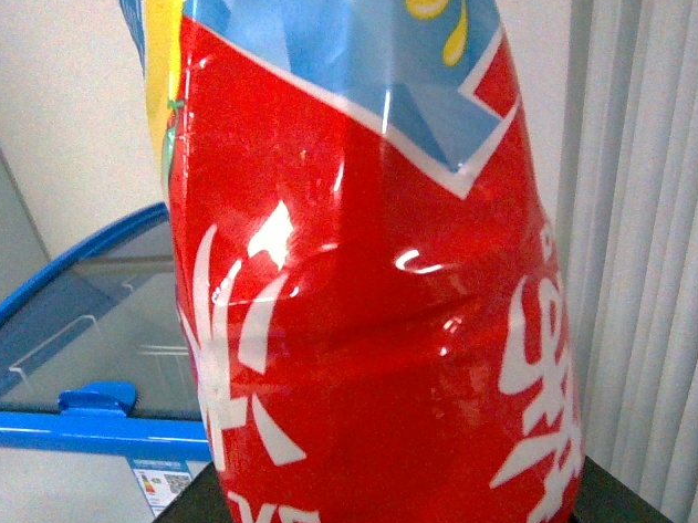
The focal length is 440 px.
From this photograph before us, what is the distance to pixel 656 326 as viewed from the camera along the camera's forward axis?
0.493m

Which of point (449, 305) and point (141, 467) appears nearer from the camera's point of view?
point (449, 305)

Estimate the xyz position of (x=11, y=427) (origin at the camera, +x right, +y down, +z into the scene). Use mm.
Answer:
(-380, 187, 488)

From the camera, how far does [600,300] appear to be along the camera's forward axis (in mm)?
619

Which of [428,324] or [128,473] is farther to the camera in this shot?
[128,473]

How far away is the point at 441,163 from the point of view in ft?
0.203

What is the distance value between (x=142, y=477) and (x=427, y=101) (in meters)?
0.528

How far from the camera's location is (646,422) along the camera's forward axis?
54.4 cm

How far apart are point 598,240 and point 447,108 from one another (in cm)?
65.1

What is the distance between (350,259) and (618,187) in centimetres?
60.2

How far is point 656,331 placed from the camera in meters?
0.494

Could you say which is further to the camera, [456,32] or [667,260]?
[667,260]

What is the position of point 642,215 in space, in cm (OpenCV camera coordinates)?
(34.1, -5.4, 51.0)

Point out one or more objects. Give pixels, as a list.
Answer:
- bottle (358,273)

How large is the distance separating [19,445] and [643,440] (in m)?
0.751

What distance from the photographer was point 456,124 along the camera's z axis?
6.3 centimetres

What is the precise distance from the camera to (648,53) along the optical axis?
0.464 m

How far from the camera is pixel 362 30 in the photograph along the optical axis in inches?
2.24
